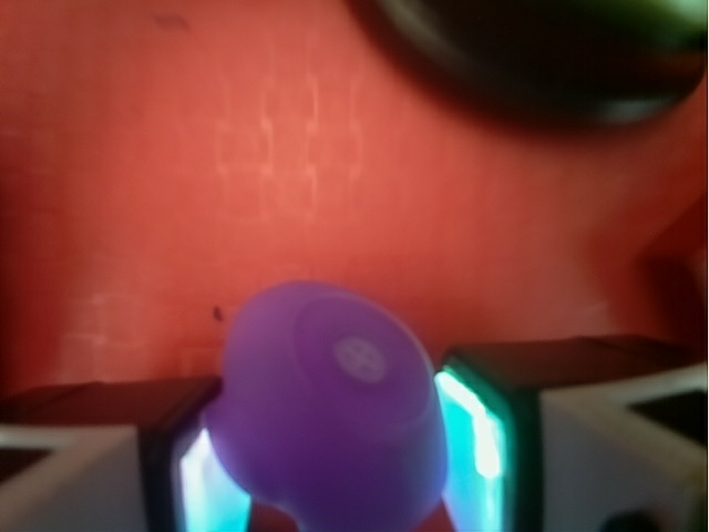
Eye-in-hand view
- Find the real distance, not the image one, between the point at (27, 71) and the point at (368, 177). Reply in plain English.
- I'd say 7.3 cm.
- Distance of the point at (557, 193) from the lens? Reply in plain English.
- 6.8 cm or so.
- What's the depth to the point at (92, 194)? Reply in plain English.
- 6.7 cm.
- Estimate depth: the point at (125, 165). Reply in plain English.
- That's 6.7 cm.
